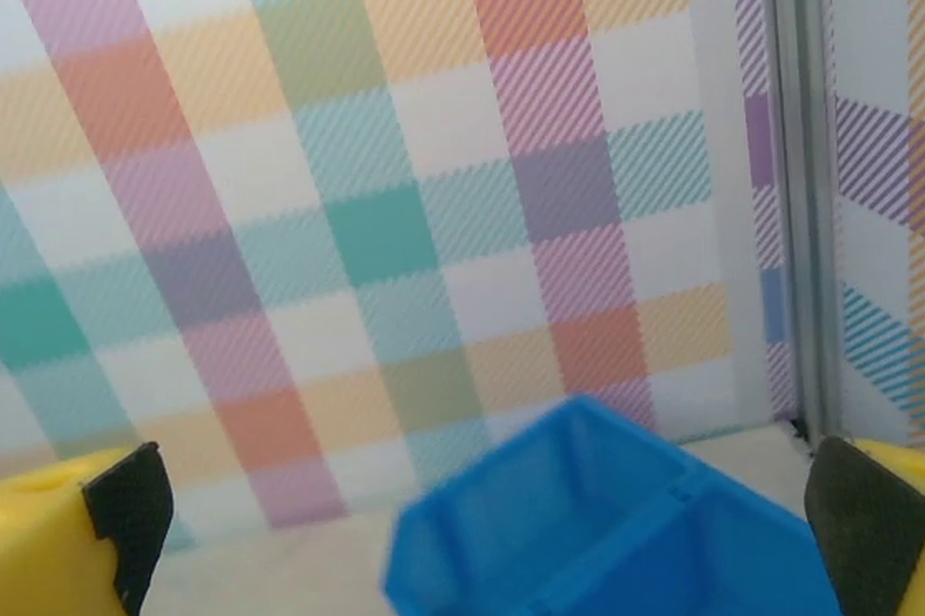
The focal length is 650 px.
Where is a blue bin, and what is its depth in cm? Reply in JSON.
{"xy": [587, 523], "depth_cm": 61.4}
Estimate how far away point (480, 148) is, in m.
0.582
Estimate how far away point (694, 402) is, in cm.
69.4
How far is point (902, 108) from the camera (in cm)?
46.3
